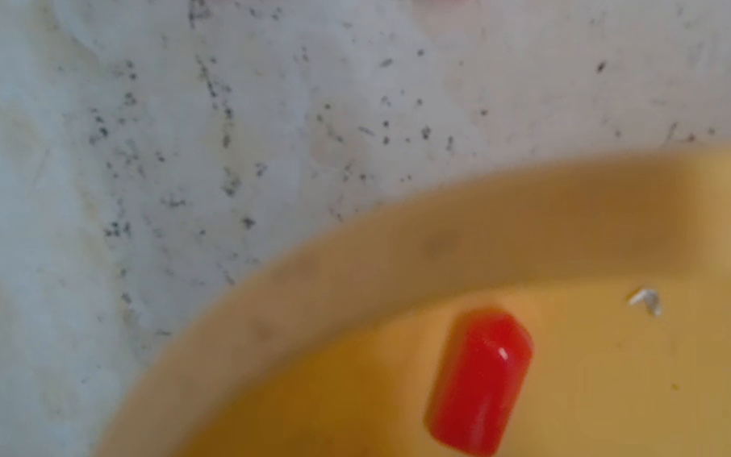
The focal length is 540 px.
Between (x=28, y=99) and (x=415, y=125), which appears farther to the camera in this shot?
(x=28, y=99)

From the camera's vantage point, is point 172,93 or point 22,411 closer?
point 172,93

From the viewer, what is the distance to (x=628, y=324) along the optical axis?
81 millimetres

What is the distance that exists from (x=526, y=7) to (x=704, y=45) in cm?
2.6

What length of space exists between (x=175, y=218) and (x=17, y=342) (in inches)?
2.16

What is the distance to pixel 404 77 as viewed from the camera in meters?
0.089

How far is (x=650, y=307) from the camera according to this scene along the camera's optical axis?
0.079m

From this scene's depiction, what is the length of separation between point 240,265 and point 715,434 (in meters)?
0.088

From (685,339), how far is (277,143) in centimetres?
7.5

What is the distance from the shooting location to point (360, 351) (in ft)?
0.331

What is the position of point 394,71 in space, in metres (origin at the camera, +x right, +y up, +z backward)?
(0.006, 0.024, -0.089)

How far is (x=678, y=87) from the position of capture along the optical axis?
2.86 inches

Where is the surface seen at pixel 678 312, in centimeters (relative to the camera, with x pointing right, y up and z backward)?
(4.9, -1.2, -7.8)

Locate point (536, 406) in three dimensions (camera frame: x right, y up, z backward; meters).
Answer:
(0.030, -0.028, -0.090)

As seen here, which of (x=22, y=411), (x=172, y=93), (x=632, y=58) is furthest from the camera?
(x=22, y=411)

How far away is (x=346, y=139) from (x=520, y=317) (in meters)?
0.041

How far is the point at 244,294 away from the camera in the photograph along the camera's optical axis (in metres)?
0.110

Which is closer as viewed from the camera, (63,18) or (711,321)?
(711,321)

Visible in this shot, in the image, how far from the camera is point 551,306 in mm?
86

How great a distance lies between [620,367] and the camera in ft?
0.273

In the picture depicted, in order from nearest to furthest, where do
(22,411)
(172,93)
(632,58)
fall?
(632,58) < (172,93) < (22,411)

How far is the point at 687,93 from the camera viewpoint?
0.072 m

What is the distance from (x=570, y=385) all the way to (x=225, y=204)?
70 millimetres
